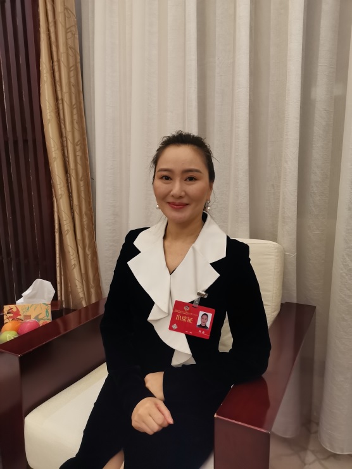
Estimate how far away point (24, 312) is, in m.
1.356
